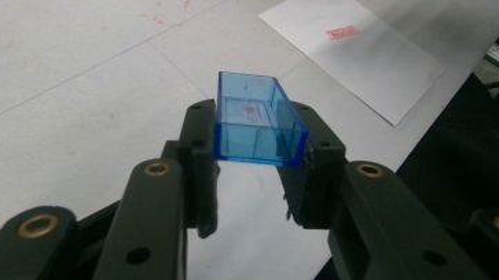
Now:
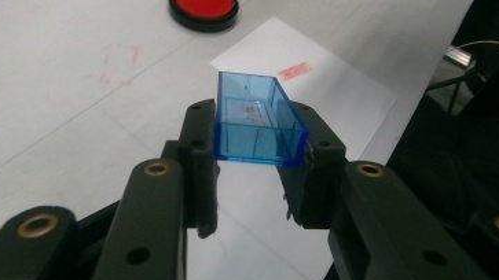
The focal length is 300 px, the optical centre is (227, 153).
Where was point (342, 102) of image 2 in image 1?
[388, 66]
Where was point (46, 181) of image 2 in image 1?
[99, 102]
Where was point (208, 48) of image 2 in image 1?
[258, 2]
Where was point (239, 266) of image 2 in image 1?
[276, 200]
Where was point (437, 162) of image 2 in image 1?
[482, 134]
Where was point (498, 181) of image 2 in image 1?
out of view
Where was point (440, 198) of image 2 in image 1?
[482, 167]
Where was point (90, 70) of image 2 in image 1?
[144, 10]
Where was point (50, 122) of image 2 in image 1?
[105, 52]
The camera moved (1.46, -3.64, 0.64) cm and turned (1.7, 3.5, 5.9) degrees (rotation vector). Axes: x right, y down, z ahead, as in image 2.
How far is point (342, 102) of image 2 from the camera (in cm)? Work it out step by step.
Same point in image 1: (388, 66)
Lens distortion: small
With the camera's turn undone = (388, 66) rotated by (-1.7, -3.5, -5.9) degrees = (355, 63)
Disparity in y = 63 - 102 = -39 px
Pixels from centre = 63 - 153 = -90 px
Depth = (focal length · move down - pixels from centre · move ahead) / disparity = (300 · (-3.64) - (-90) · 0.64) / (-39) = (-1092 - (-57.6)) / (-39) = -1034.4 / (-39) = 26.5 cm
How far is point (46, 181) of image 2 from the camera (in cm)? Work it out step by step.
Same point in image 1: (99, 102)
Lens distortion: small
With the camera's turn undone = (99, 102) rotated by (-1.7, -3.5, -5.9) degrees = (73, 124)
Disparity in y = 124 - 181 = -57 px
Pixels from centre = 124 - 153 = -29 px
Depth = (focal length · move down - pixels from centre · move ahead) / disparity = (300 · (-3.64) - (-29) · 0.64) / (-57) = (-1092 - (-18.56)) / (-57) = -1073.44 / (-57) = 18.8 cm
